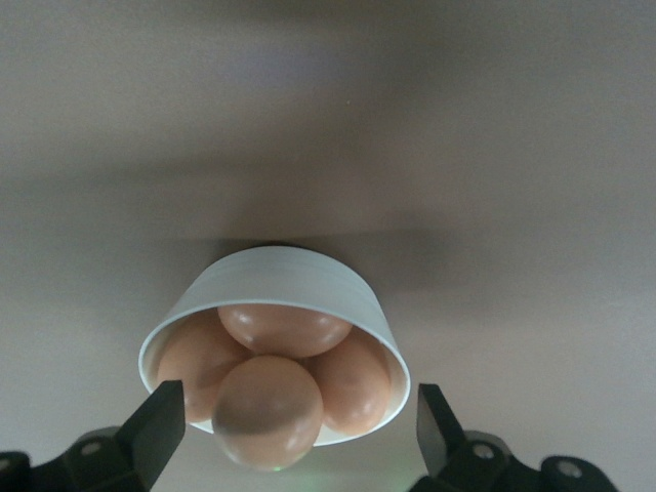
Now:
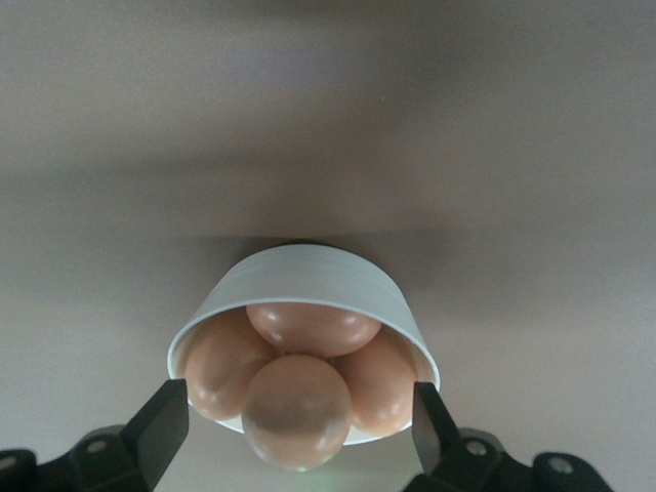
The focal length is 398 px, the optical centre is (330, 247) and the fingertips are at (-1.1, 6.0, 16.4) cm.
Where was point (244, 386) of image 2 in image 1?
[215, 388]
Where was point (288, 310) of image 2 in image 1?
[259, 311]
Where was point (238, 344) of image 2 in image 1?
[210, 346]
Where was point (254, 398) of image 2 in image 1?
[224, 399]
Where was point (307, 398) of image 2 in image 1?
[277, 399]
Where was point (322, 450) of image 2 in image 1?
[292, 451]
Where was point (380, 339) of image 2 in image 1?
[352, 340]
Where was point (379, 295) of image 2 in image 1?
[350, 297]
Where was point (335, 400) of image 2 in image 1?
[306, 401]
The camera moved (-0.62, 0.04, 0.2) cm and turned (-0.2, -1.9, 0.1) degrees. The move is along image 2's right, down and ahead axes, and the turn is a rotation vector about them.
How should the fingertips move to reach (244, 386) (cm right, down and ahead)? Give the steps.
In image 1: (215, 388)
Lens distortion: small, but there's too little parallax to triangulate reliably
Depth by eye ≈ 17.0 cm
Right of the camera = (x − centre x) × depth / focal length = (244 − 330) × 17.0 / 398 = -3.7 cm
Down from the camera = (y − centre y) × depth / focal length = (386 − 247) × 17.0 / 398 = 5.9 cm
From the fingertips = (right, down, depth) − fingertips = (-3.7, 5.9, 17.0) − (-1.1, 6.0, 16.4) = (-2.6, -0.1, 0.6) cm
Would closing now pinch that exact spot? maybe
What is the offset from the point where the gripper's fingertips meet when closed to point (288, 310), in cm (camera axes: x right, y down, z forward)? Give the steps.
In image 1: (259, 311)
Lens distortion: small
Without the rotation = (259, 311) rotated by (0.2, 1.9, -0.1) degrees = (273, 309)
Disparity in x = 273 − 288 = -15 px
Pixels from centre = 273 − 330 = -57 px
Depth = (focal length × move right − pixels from centre × move ahead) / disparity = (398 × (-0.62) − (-57) × 0.2) / (-15) = (-246.76 − (-11.4)) / (-15) = -235.36 / (-15) = 15.7 cm
Right of the camera = (x − centre x) × depth / focal length = (288 − 330) × 15.7 / 398 = -1.7 cm
Down from the camera = (y − centre y) × depth / focal length = (310 − 247) × 15.7 / 398 = 2.5 cm
From the fingertips = (right, down, depth) − fingertips = (-1.7, 2.5, 15.7) − (-1.1, 6.0, 16.4) = (-0.6, -3.5, -0.7) cm
Would closing now pinch that exact spot? no
